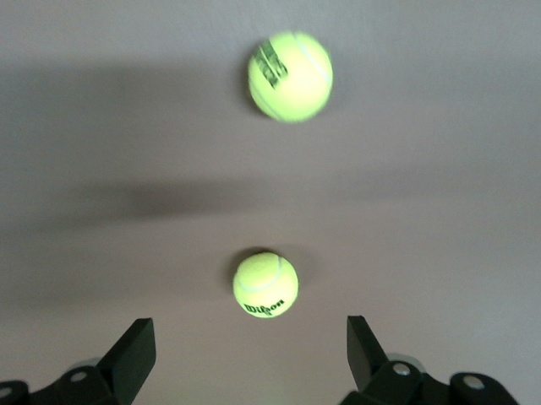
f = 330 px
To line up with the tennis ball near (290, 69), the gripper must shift right.
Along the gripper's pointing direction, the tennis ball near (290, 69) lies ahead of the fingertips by 9.6 cm.
